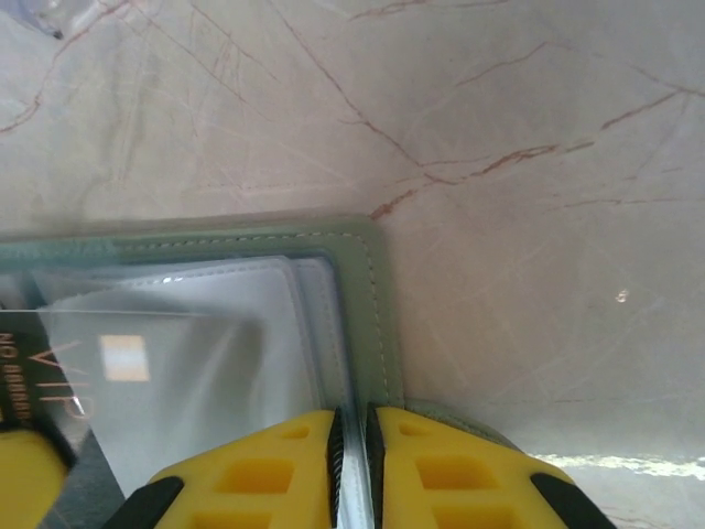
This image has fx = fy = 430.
Relative to the claw's center line in the wrist camera, how far up or down is the card holder @ 379,313? Answer in a sentence.
According to the wrist camera, the card holder @ 379,313 sits relative to the claw's center line at 2.7 cm up.
Determine the left-right offset of the card holder @ 379,313 from the fingertips. Answer in a sentence.
I need to move sideways to line up with the card holder @ 379,313, and the move is 0.5 cm to the right.
